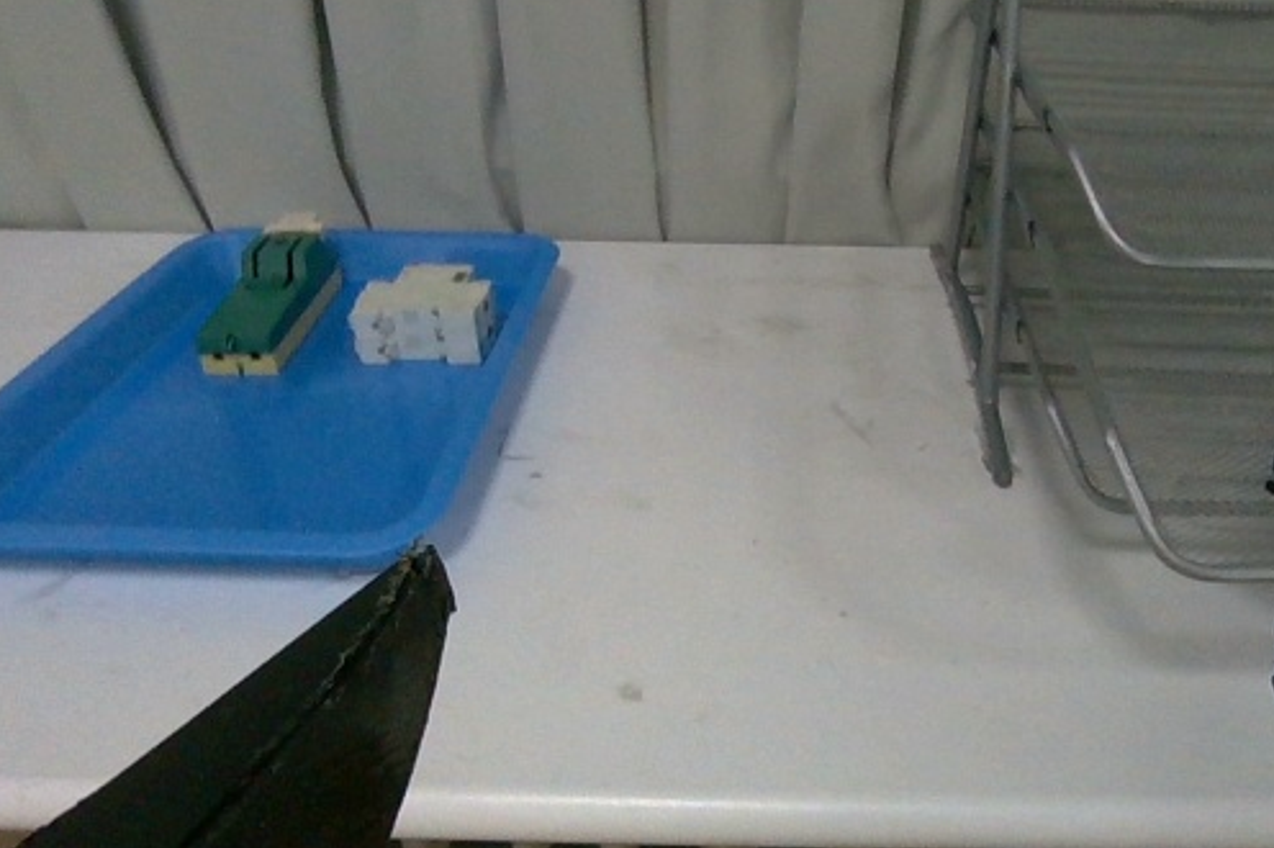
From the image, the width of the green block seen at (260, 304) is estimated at 57 mm.
